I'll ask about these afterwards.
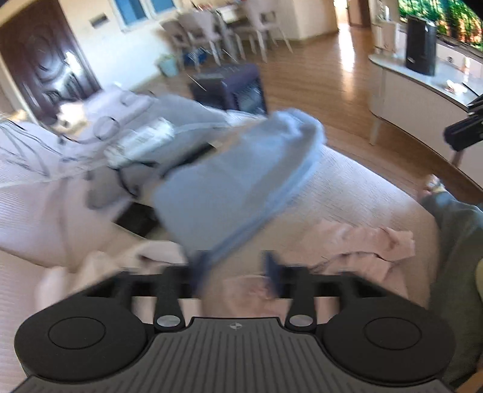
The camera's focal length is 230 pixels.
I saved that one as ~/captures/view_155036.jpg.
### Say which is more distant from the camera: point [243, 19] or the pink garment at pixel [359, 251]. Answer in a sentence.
Point [243, 19], it's more distant.

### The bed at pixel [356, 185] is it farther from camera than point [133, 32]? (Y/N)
N

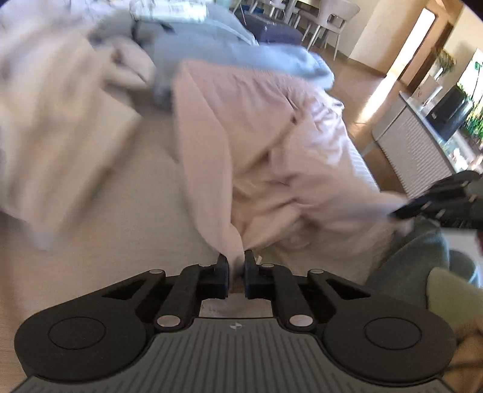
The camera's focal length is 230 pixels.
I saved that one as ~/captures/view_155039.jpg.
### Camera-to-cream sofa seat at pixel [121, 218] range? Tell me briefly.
About 21.2 centimeters.

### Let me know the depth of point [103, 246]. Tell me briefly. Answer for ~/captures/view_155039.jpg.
19.0 centimeters, roughly.

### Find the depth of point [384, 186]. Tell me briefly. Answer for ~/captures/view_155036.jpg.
Roughly 37.0 centimeters from the viewpoint.

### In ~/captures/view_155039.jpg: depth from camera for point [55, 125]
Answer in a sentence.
It's 15.0 centimeters away.

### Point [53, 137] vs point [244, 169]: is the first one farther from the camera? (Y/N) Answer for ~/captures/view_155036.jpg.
Y

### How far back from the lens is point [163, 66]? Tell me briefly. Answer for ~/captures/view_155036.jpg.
273.1 centimeters or so.

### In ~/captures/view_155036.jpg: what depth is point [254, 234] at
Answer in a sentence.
The depth is 36.7 centimeters.

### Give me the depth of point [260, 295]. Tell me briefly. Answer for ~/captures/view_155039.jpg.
Depth: 9.1 centimeters.

